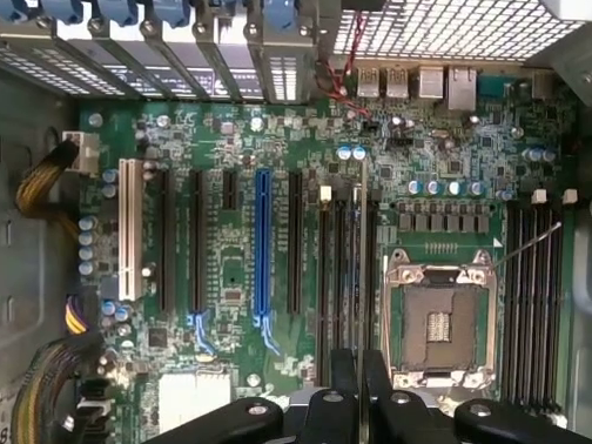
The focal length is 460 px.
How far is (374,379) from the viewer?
0.123 metres

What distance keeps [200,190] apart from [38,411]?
14.1 centimetres

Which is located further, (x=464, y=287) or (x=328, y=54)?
(x=464, y=287)

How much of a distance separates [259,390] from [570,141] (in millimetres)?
263

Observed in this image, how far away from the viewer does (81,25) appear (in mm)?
185

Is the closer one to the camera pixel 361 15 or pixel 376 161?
pixel 361 15

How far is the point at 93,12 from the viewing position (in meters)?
0.183

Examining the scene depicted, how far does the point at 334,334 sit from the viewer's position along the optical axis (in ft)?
0.974

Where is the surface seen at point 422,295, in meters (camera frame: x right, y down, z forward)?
(0.082, 0.048, 0.297)

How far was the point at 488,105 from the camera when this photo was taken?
29.5 cm

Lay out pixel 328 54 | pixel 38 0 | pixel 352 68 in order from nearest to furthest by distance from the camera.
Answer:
pixel 38 0, pixel 328 54, pixel 352 68

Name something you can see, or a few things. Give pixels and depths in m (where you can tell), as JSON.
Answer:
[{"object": "motherboard", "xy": [229, 290], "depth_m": 0.299}, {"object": "ram", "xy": [362, 254]}, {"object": "empty CPU socket", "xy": [439, 325], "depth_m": 0.298}]

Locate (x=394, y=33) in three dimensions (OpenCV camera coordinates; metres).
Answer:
(0.046, -0.089, 0.214)

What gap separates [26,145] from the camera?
0.833 feet

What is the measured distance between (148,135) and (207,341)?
0.446 ft

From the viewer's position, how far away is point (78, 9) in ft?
0.579

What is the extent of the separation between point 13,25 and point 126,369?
0.207m

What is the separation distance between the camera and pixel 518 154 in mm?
296
